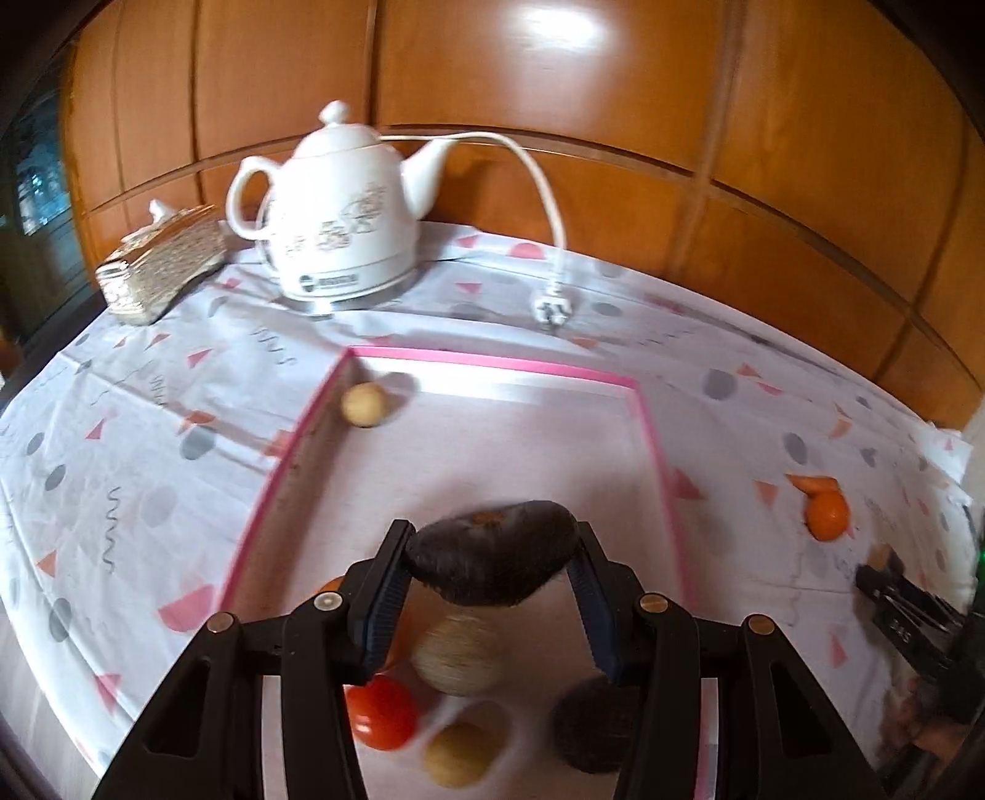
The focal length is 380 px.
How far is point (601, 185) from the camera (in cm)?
33.1
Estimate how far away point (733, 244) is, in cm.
32.4
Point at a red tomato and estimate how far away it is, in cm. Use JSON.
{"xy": [381, 706], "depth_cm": 10.0}
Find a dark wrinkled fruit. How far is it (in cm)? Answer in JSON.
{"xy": [494, 557], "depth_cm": 9.2}
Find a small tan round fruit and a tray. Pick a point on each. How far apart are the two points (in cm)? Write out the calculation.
Small tan round fruit: at (364, 404), depth: about 20.3 cm
Tray: at (477, 429), depth: about 22.2 cm
Offset across the image: about 6.4 cm
Depth offset = 22.2 - 20.3 = 1.9 cm
Straight-line distance = sqrt(offset across the image^2 + depth offset^2) = sqrt(6.4^2 + 1.9^2) = 6.7 cm
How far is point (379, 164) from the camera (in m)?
0.25
